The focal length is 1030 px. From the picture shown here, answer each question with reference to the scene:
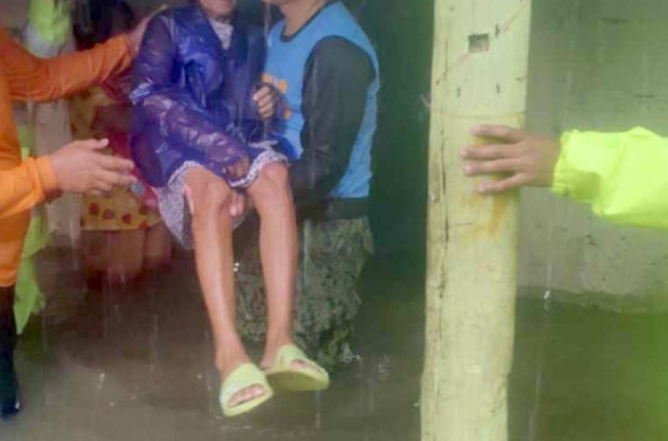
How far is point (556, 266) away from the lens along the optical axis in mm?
5615

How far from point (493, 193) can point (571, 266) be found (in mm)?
2801

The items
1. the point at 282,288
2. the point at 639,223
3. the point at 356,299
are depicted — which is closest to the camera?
the point at 639,223

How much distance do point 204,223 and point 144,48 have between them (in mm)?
863

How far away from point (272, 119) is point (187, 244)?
2.01ft

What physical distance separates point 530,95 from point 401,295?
1.34 meters

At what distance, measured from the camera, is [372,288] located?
607 centimetres

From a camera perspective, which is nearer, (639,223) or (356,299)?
(639,223)

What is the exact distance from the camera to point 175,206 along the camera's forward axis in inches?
161

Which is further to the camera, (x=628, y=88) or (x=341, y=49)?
(x=628, y=88)

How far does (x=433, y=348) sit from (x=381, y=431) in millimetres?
1173

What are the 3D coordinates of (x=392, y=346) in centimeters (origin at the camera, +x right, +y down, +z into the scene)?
(29, 63, 514)

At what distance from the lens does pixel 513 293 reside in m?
3.08

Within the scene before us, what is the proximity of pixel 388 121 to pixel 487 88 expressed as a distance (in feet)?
11.4

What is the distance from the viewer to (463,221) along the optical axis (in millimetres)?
2967

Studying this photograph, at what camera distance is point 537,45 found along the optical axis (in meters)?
5.47

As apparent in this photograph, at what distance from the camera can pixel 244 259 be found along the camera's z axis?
175 inches

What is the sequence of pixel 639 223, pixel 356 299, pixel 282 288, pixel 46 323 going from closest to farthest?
pixel 639 223 → pixel 282 288 → pixel 356 299 → pixel 46 323

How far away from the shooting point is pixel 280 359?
355 centimetres

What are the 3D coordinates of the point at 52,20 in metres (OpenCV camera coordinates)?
(-1.43, -1.02, 5.10)

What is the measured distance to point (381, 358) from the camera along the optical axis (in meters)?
4.98

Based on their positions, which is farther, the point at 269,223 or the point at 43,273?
the point at 43,273

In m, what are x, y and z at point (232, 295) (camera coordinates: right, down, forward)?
(-0.38, 0.28, 3.82)
